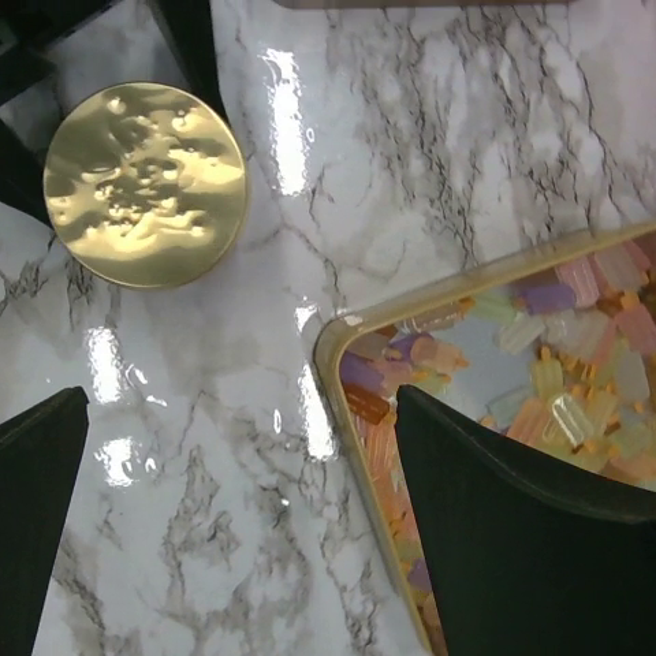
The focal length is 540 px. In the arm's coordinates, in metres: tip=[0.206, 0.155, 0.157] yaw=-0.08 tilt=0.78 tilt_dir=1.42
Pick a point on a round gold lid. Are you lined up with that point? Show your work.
Round gold lid: pixel (145, 181)
Spot straight below the gripper: (231, 341)
Error right in the picture ≈ -0.033 m
Error up in the picture ≈ 0.073 m
Picture right, in the arm's axes = (cos(yaw), sin(yaw)) = (cos(-0.08), sin(-0.08)) = (0.997, -0.080)
Picture up, in the arm's axes = (-sin(yaw), cos(yaw)) = (0.080, 0.997)
Move = error right × picture right + error up × picture up = -0.033 × (0.997, -0.080) + 0.073 × (0.080, 0.997) = (-0.027, 0.075) m
Goal = tip + move = (0.206, 0.155) + (-0.027, 0.075) = (0.179, 0.230) m
Length of the move = √((-0.027)² + 0.075²) = 0.080 m
Lined up (within 0.02 m)? 0.080 ≥ 0.02, so no
